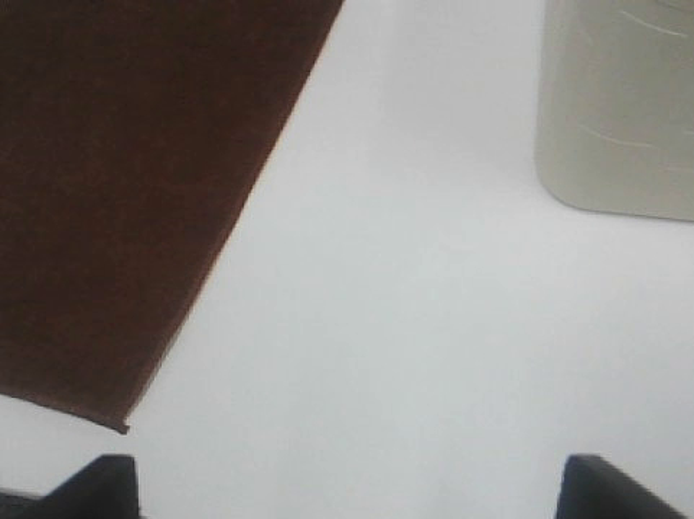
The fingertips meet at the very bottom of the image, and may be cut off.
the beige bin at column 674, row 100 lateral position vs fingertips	13 centimeters right
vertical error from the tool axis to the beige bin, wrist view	5 centimeters up
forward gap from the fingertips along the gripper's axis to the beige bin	20 centimeters
